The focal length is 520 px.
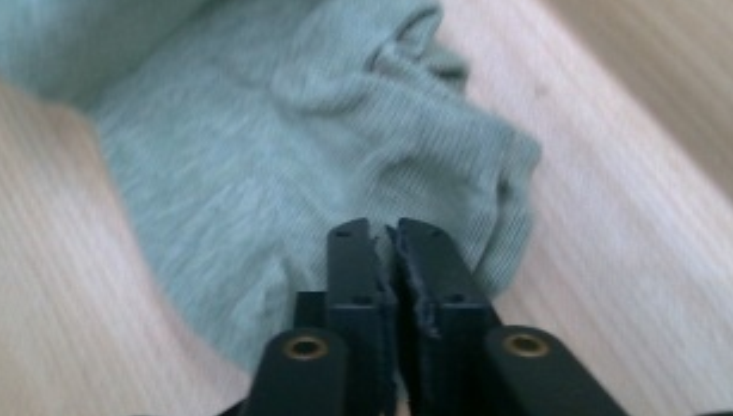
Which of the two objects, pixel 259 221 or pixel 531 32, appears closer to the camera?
pixel 259 221

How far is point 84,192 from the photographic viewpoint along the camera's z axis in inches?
4.88

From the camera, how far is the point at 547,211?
4.67 inches

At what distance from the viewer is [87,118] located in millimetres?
123

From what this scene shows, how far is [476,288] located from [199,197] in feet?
0.199

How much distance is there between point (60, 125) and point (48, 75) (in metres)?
0.033

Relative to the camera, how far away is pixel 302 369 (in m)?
0.060

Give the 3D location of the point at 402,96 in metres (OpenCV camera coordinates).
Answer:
(0.007, -0.021, 0.100)

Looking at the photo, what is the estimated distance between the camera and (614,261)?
116 millimetres

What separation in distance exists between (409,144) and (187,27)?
0.180ft

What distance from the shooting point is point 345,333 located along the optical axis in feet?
0.224

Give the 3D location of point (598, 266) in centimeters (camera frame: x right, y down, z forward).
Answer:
(5.0, 1.3, 11.6)

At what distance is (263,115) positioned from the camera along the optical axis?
10.7cm

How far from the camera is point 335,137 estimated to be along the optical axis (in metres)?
0.103

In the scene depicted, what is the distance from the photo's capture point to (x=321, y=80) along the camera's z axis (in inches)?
4.07

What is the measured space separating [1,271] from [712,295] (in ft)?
0.536

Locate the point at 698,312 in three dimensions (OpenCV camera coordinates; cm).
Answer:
(7.0, 2.2, 11.3)

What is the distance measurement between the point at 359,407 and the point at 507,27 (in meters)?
0.099

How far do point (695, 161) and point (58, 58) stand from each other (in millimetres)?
136

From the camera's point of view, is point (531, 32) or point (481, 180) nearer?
point (481, 180)

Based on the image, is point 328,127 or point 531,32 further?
point 531,32
